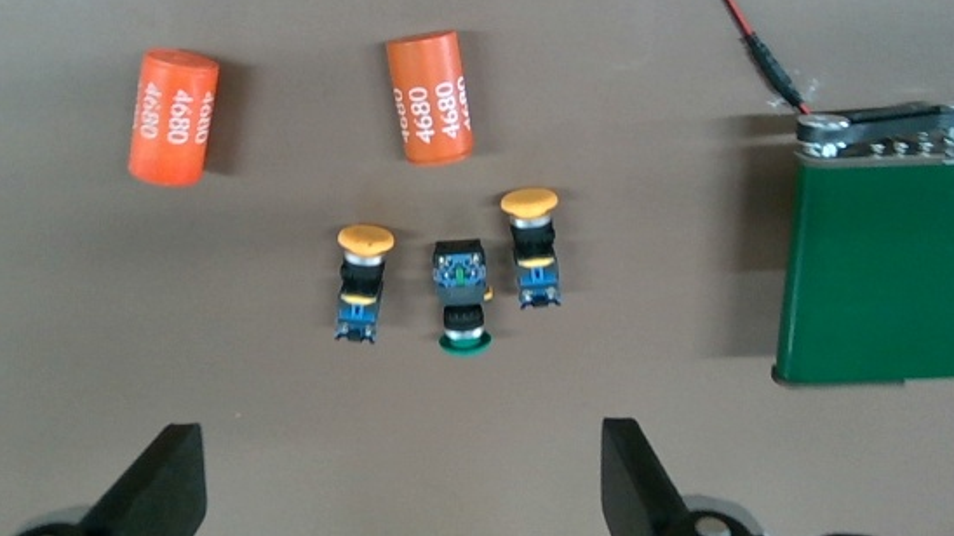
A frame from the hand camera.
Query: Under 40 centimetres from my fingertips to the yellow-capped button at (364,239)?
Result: Yes
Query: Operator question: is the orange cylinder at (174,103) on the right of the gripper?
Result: No
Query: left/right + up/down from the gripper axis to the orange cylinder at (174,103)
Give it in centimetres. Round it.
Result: Left 16 centimetres, up 9 centimetres
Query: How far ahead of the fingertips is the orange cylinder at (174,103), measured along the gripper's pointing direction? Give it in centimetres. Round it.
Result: 26 centimetres
